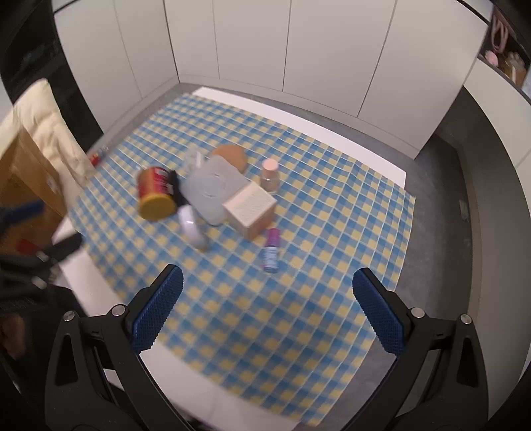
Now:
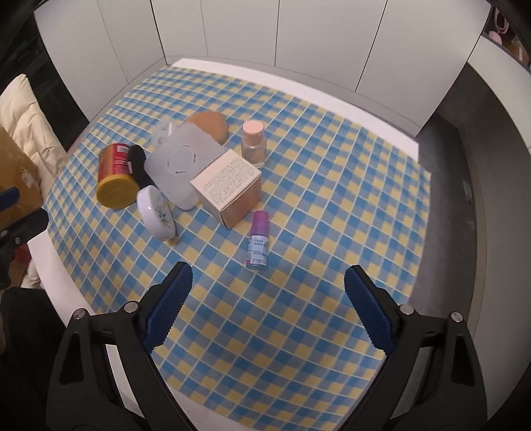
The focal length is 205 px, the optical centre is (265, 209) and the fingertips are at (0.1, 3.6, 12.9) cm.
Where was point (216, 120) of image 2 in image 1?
[238, 153]
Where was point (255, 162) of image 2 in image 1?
[270, 191]
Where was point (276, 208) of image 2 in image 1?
[285, 227]
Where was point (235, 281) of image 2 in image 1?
[253, 281]
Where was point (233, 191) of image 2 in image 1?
[256, 213]
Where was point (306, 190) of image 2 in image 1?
[308, 213]
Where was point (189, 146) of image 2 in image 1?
[219, 175]
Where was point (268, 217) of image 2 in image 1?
[279, 234]
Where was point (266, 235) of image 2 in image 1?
[278, 247]
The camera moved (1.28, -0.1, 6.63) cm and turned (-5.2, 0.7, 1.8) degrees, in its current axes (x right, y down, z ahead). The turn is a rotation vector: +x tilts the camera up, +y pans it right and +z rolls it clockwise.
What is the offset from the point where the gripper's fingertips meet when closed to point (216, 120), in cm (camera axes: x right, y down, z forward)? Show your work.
Same point in image 1: (238, 153)
Lens distortion: too large to triangulate
Estimated depth ≈ 24.5 cm
Right of the camera ≈ -6.4 cm
Down from the camera ≈ -11.6 cm
Offset = (right, down, depth) − fingertips = (-6.4, -11.6, 24.5) − (0.1, 3.6, 12.9) = (-6.5, -15.2, 11.6) cm
Would the fingertips close on that exact spot? no
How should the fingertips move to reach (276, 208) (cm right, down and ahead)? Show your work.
Same point in image 1: (285, 227)
Lens distortion: small
With the camera's turn undone = (285, 227) rotated by (5.2, -0.7, -1.8) degrees = (283, 208)
Shift in x = 283 − 276 = 7 px, too small to triangulate
Estimated depth ≈ 21.8 cm
Right of the camera = (x − centre x) × depth / focal length = (276 − 265) × 21.8 / 205 = 1.2 cm
Down from the camera = (y − centre y) × depth / focal length = (208 − 209) × 21.8 / 205 = -0.1 cm
Offset = (right, down, depth) − fingertips = (1.2, -0.1, 21.8) − (0.1, 3.6, 12.9) = (1.1, -3.7, 8.9) cm
Would the fingertips close on that exact spot? no
